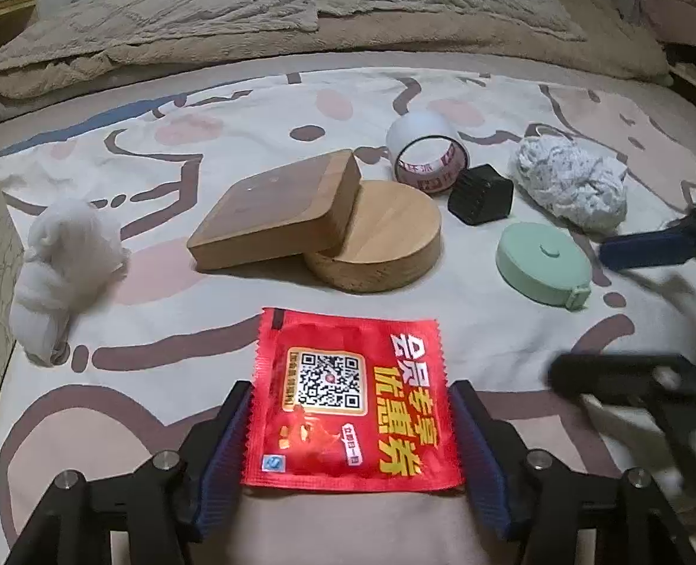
what is the distance from camera to the point at (228, 200) minus the distance to the point at (288, 465)
[A] 30.4 cm [B] 7.8 cm [C] 19.4 cm [D] 12.3 cm
[B] 7.8 cm
Work out how far the point at (531, 454) is from the camera's viewpoint.
[A] 7.2 cm [B] 3.7 cm
[A] 7.2 cm
How far is the point at (206, 156) from where the picture was taken?
[A] 23.0 cm [B] 13.0 cm
[A] 23.0 cm
Can you tell me whether the point at (183, 15) or the point at (434, 251) is closer to the camera?
[A] the point at (183, 15) [B] the point at (434, 251)
[B] the point at (434, 251)
I need to know: is the point at (543, 487) over 3 cm from the camera?
[A] Yes [B] No
[A] Yes
